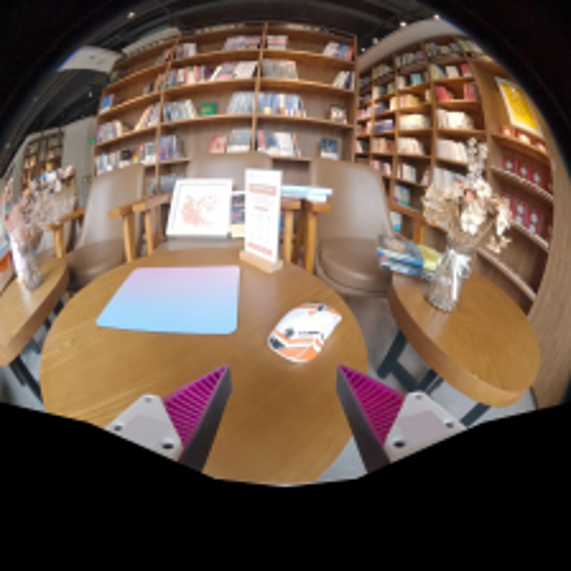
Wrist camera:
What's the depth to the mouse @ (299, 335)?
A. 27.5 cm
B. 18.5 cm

A. 27.5 cm

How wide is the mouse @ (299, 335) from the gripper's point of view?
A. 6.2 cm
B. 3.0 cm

A. 6.2 cm

